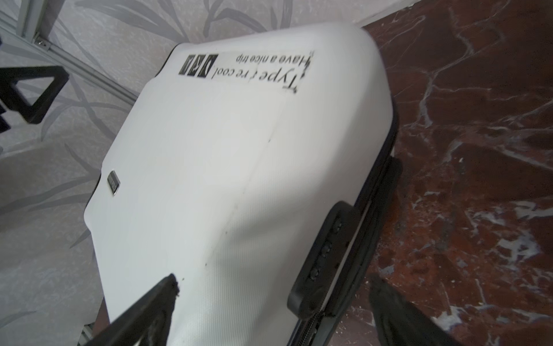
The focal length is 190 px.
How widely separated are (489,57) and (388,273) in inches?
11.39

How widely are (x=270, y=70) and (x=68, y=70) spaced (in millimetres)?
840

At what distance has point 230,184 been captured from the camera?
12.6 centimetres

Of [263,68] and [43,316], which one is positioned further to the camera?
[43,316]

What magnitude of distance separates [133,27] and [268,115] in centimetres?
60.9

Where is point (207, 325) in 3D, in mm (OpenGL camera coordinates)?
(-40, -83, -112)

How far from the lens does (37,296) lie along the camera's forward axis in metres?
0.524

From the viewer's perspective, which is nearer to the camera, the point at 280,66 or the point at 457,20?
the point at 280,66

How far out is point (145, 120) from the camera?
0.252 meters

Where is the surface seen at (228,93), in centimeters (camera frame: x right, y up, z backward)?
(-4.1, 6.3, -16.4)

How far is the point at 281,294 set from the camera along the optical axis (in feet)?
0.412

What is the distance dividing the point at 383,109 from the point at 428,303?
0.689ft

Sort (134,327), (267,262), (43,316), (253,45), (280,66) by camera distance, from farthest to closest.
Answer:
(43,316)
(253,45)
(280,66)
(267,262)
(134,327)

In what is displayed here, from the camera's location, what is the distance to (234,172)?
127 millimetres

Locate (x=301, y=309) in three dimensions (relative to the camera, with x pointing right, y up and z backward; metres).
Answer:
(0.016, -0.083, -0.127)

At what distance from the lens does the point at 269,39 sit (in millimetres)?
160

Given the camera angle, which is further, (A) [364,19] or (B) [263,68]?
(A) [364,19]

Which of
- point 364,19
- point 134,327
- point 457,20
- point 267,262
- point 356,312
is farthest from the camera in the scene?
point 364,19

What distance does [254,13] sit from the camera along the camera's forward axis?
0.435 meters

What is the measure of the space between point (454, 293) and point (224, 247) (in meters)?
0.248

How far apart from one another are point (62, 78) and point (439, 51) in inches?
21.00

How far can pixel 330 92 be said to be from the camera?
120 millimetres

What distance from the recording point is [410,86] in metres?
0.305
